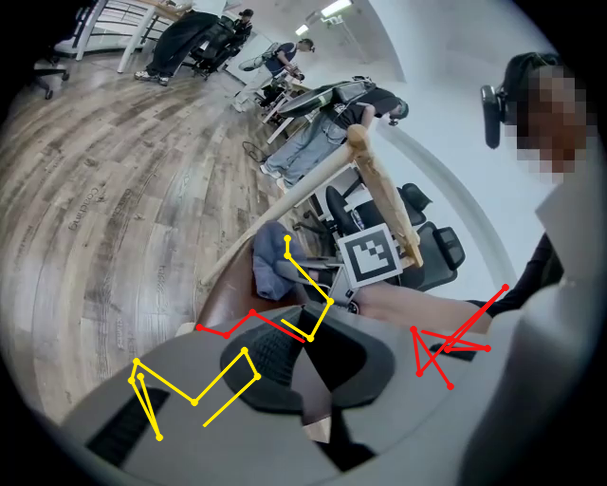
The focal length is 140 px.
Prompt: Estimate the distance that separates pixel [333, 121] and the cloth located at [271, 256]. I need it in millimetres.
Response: 1249

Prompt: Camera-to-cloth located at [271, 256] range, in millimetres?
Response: 255

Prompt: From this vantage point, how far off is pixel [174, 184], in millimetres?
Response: 567

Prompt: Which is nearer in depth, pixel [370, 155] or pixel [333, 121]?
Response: pixel [370, 155]

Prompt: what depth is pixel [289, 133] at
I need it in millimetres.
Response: 3016

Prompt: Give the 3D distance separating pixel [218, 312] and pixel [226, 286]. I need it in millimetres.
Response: 40

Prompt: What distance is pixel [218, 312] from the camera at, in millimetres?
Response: 160

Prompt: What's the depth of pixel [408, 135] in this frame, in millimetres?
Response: 1162

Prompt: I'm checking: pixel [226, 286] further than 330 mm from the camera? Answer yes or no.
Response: No.

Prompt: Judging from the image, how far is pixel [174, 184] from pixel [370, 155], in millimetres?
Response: 865

